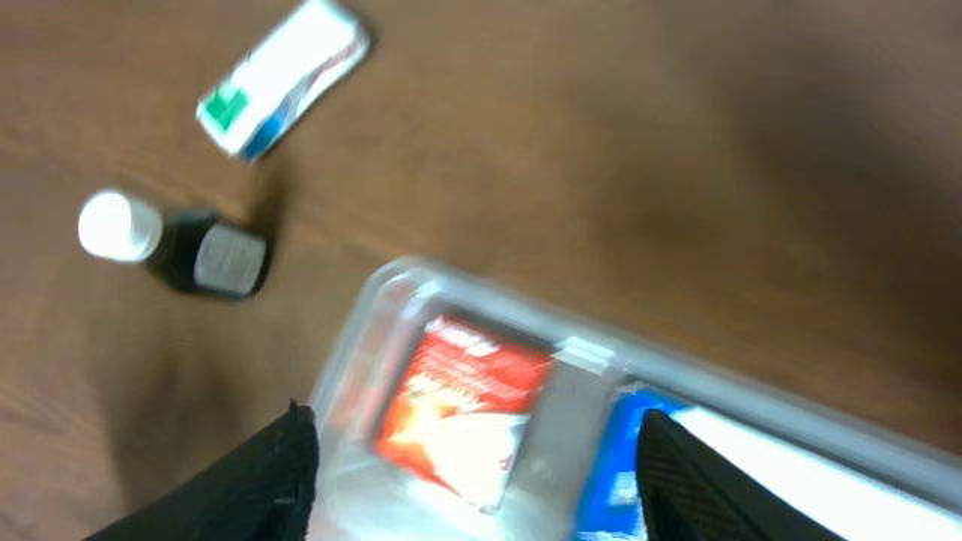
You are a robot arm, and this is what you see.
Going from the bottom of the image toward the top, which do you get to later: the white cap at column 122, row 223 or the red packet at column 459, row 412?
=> The white cap.
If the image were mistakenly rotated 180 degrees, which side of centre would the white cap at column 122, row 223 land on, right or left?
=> Right.
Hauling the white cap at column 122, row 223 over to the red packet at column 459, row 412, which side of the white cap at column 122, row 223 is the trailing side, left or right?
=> Left.
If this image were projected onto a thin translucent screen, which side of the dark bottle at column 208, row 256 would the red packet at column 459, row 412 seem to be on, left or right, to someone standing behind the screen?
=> Left.
